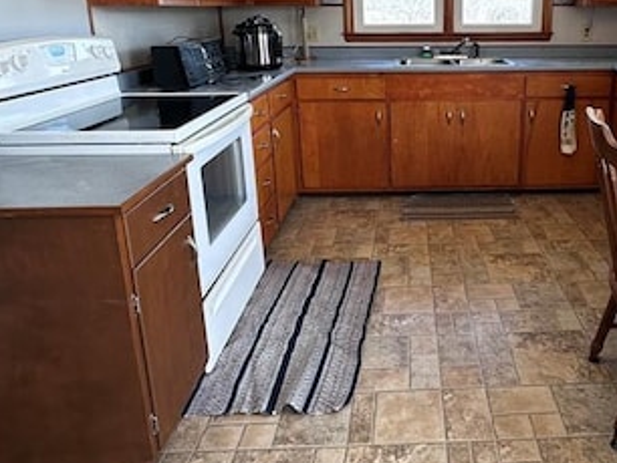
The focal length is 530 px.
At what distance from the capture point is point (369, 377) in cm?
203

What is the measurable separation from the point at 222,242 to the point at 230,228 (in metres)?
0.11

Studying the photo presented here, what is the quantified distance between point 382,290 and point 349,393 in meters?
0.68

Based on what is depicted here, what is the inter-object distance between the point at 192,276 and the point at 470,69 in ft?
7.33

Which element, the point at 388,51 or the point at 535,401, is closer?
the point at 535,401

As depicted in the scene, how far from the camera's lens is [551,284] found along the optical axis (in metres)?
2.40

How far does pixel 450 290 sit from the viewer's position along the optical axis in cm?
248

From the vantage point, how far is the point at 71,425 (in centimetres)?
168

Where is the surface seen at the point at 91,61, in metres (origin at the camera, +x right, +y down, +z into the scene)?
(-0.84, -0.70, 2.30)

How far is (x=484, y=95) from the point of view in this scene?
326 centimetres

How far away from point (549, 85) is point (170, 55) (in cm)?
226

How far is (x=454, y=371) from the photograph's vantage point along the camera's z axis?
1976 mm

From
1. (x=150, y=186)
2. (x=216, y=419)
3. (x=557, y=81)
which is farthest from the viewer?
(x=557, y=81)

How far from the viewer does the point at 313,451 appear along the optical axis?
1765 millimetres

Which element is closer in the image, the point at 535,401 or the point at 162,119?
the point at 535,401

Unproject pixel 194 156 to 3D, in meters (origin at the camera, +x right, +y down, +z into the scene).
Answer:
(-0.35, -0.26, 1.86)

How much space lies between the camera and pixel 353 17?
3.75m

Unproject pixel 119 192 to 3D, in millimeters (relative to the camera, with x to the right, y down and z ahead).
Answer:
(-449, -116, 1488)

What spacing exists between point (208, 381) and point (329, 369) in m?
0.42

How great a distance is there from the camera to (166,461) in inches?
72.1

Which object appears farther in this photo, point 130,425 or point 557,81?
point 557,81

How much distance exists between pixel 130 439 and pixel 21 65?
48.4 inches

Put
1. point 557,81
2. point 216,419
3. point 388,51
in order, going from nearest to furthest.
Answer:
1. point 216,419
2. point 557,81
3. point 388,51
